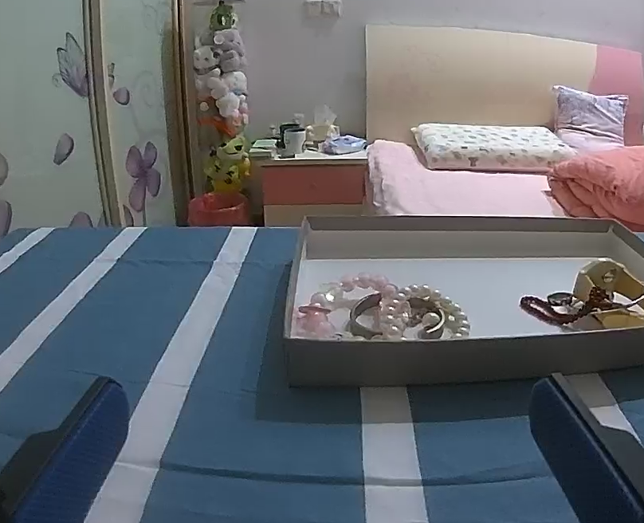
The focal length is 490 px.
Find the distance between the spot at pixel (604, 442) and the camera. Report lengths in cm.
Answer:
Roughly 7 cm.
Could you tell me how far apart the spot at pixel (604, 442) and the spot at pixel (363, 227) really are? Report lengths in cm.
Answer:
The distance is about 40 cm.
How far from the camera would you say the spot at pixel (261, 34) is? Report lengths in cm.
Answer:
I'd say 213 cm.
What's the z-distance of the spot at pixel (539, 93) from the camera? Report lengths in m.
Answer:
Approximately 2.10 m.
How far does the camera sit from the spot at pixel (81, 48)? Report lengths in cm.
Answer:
Somewhere near 130 cm.
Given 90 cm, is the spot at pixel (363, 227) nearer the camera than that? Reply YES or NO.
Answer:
YES
